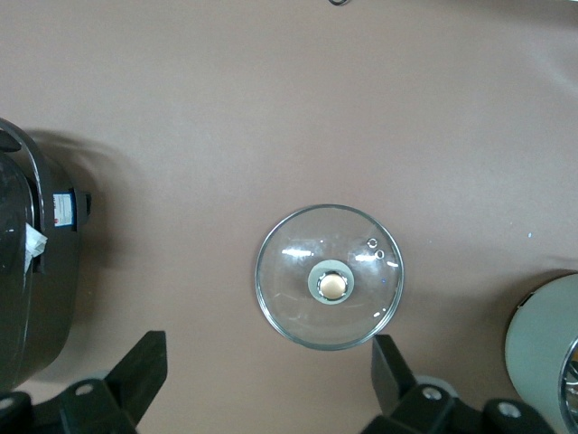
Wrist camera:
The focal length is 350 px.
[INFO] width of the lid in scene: 24.2 cm
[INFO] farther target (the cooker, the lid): the lid
